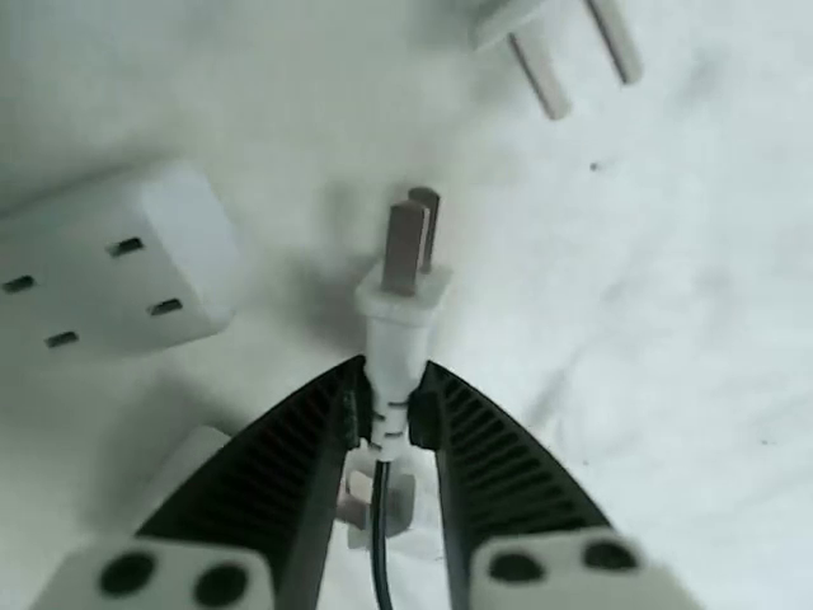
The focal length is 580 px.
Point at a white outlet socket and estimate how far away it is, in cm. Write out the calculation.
Location: (118, 266)
Endpoints: (92, 183), (134, 353)
Size in the image = sqrt((134 - 92)^2 + (353 - 183)^2) = 175 px
Real size: about 3.8 cm
Distance = focal length * real size / size in the image = 580 * 3.8 / 175 = 12.6 cm
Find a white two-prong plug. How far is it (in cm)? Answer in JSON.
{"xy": [404, 296], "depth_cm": 11.1}
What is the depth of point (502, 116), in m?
0.109
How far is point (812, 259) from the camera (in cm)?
11.7
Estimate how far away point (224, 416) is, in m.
0.148
